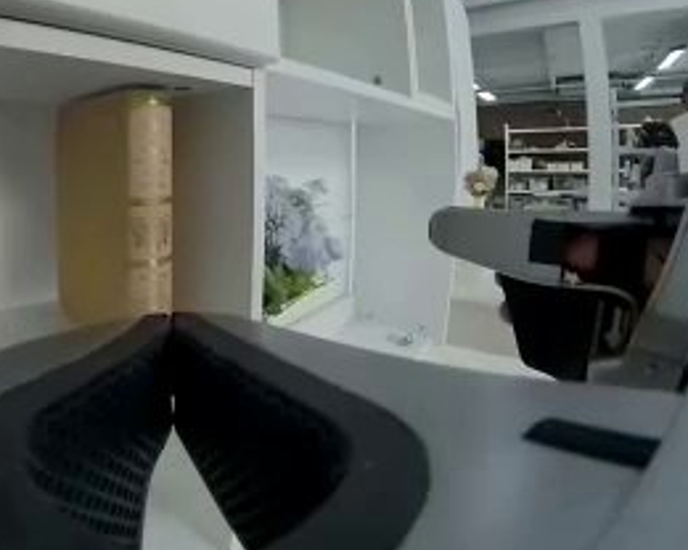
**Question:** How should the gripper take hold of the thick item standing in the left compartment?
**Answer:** Grip it gently by its spine

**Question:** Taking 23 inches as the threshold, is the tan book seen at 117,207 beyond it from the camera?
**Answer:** No

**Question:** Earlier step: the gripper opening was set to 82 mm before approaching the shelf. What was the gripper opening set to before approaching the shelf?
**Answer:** 82 mm

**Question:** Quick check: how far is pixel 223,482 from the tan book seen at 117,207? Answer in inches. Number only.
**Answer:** 9.5

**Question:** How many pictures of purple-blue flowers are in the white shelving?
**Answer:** One

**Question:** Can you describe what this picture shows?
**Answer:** A close view past dark gripper fingers shows white shelving holding a tan book and a picture of purple-blue flowers, with another gripper on the right and a room with stocked shelves behind.

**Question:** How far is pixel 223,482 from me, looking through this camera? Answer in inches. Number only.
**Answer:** 4.1

